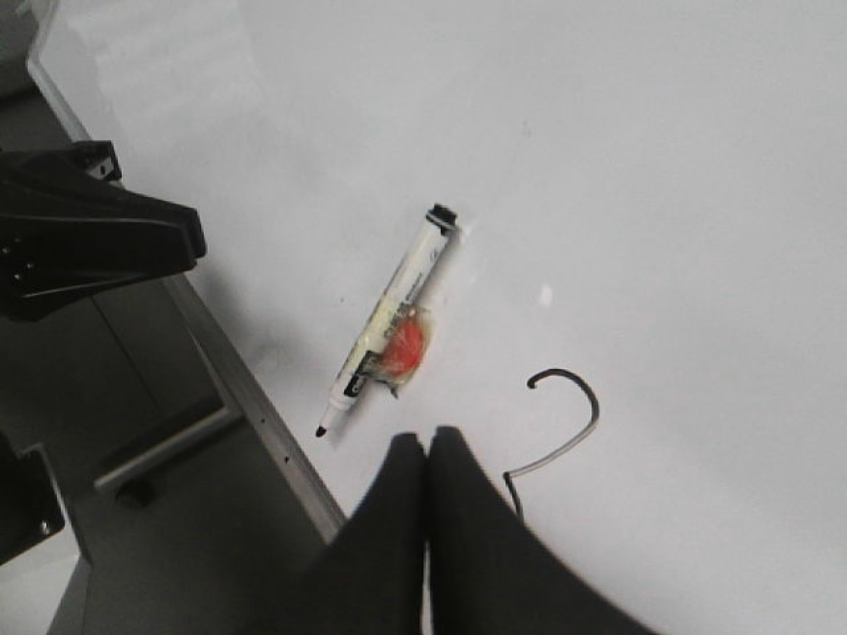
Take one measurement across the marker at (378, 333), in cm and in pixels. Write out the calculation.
Actual span: about 14.0 cm
Endpoints: (321, 435), (448, 209)
Span in pixels = sqrt((448 - 321)^2 + (435 - 209)^2) = 259 px
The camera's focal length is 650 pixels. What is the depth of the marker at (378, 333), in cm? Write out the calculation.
Depth = focal length * actual span / span in pixels = 650 * 14.0 / 259 = 35.1 cm
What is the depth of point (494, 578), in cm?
7.0
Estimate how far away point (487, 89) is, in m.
0.34
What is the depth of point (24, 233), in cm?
23.8
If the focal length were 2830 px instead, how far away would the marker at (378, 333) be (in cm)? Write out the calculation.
Depth = focal length * actual span / span in pixels = 2830 * 14.0 / 259 = 153.0 cm
